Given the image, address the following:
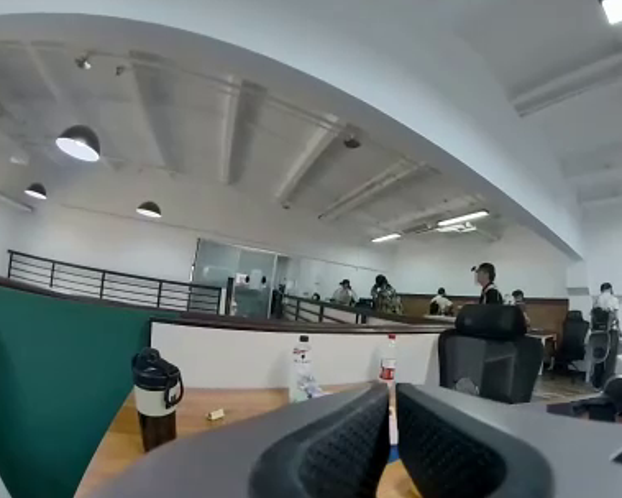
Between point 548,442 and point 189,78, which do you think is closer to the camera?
point 548,442

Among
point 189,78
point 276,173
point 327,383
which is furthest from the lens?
point 276,173

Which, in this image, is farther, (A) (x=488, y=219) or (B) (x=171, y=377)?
(A) (x=488, y=219)

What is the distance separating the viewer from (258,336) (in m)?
0.843

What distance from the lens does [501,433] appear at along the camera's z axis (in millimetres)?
45

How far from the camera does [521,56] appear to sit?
1488 mm

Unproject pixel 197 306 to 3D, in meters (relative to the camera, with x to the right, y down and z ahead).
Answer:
(-2.486, 1.198, 5.368)

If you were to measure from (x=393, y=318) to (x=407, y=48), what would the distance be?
2.327 meters

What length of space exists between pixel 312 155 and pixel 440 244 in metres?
3.223

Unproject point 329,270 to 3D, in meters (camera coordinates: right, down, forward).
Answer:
(0.383, 0.466, 5.443)

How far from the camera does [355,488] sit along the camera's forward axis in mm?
67

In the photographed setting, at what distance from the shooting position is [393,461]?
419mm

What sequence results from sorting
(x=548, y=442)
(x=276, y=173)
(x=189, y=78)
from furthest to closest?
(x=276, y=173) → (x=189, y=78) → (x=548, y=442)

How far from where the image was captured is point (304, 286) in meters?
5.332

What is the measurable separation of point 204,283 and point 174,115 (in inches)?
132.94

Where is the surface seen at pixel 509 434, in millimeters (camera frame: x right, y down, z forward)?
(52, 53, 43)

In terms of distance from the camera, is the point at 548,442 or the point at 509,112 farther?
the point at 509,112

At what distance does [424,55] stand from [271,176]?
13.295ft

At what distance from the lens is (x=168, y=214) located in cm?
521.1

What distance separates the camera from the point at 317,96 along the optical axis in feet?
3.998

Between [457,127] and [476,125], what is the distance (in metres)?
0.329

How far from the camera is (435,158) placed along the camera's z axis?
149.2 centimetres

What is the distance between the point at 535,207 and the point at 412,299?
129.13 inches
